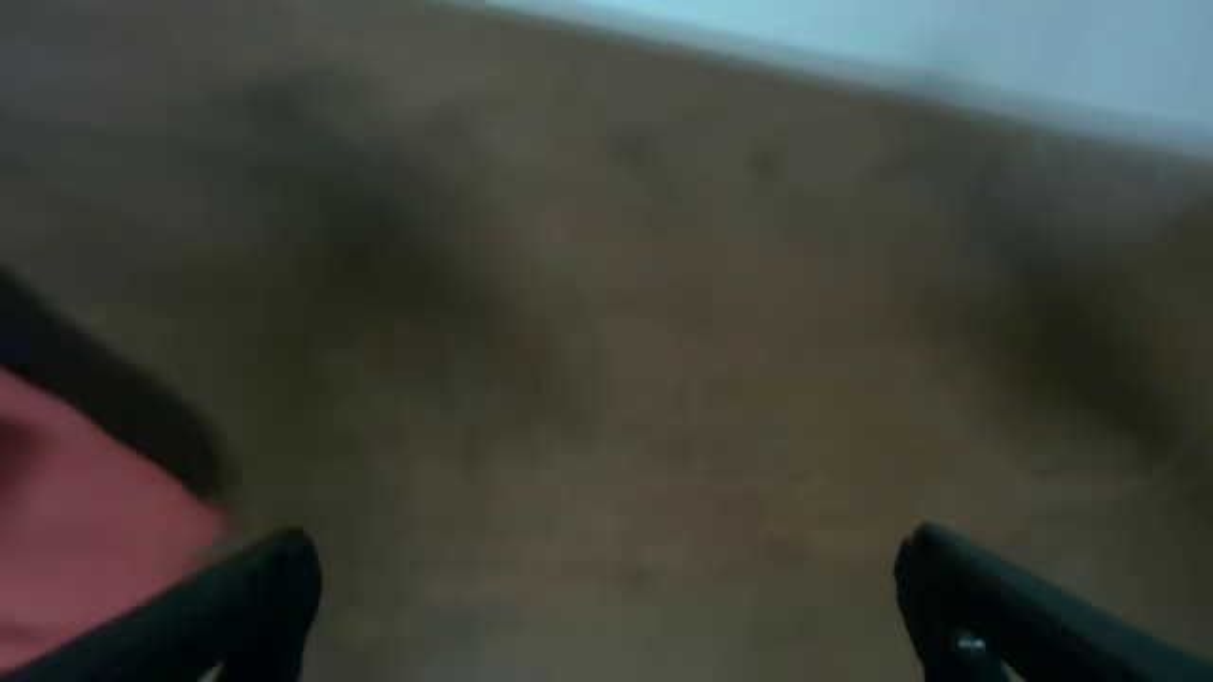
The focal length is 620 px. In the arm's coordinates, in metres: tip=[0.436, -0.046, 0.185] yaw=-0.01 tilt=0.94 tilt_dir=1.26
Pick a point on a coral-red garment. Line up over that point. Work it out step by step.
Coral-red garment: at (107, 531)
Spot straight below the gripper: (435, 593)
Error right in the image ≈ -0.108 m
Error up in the image ≈ 0.014 m
Image right, in the arm's axes = (cos(yaw), sin(yaw)) = (cos(-0.01), sin(-0.01)) = (1.000, -0.010)
Image up, in the arm's axes = (-sin(yaw), cos(yaw)) = (0.010, 1.000)
Move = error right × image right + error up × image up = -0.108 × (1.000, -0.010) + 0.014 × (0.010, 1.000) = (-0.108, 0.015) m
Target = tip + move = (0.436, -0.046) + (-0.108, 0.015) = (0.328, -0.031) m
Distance to move = √((-0.108)² + 0.015²) = 0.109 m
Lined up before moving (within 0.02 m)? 0.109 ≥ 0.02, so no
